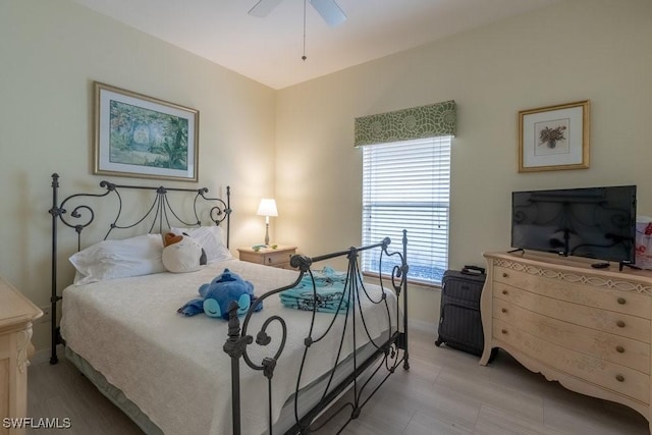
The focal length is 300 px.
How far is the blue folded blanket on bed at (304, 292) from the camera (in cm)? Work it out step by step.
Opposite edges: (279, 294), (347, 297)
Real span ≈ 37.7 cm
Apparent span = √((347 − 279)² + (297 − 294)²) = 68 px
Depth = focal length × real span / apparent span = 300 × 37.7 / 68 = 166.3 cm
